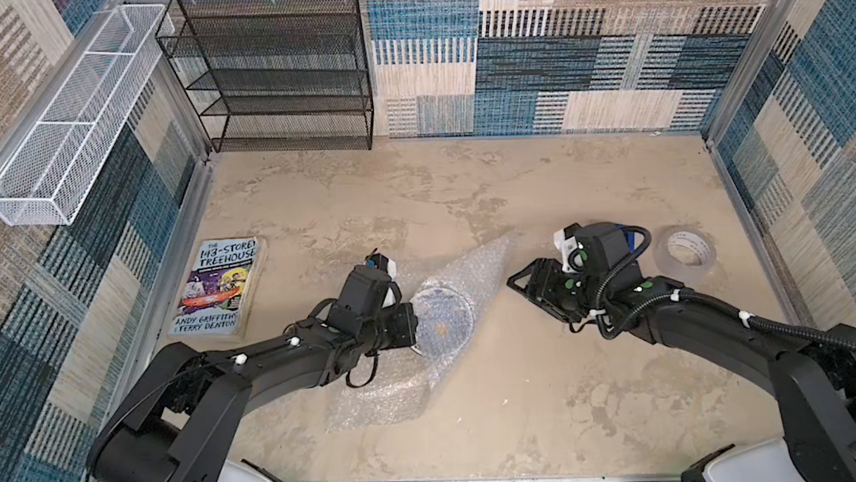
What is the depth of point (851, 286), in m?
0.866
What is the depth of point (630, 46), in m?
1.098
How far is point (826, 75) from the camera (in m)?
0.906
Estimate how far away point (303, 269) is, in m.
1.025
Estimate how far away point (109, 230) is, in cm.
92.5
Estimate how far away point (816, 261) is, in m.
0.946
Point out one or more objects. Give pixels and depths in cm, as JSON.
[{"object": "black wire shelf rack", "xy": [262, 70], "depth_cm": 112.1}, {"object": "white wire mesh basket", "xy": [55, 167], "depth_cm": 72.9}, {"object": "colourful treehouse book", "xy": [220, 273], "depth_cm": 99.2}]
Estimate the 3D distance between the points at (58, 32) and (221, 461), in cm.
70.3
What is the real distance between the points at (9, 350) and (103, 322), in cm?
19.0
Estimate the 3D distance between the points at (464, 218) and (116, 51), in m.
0.696
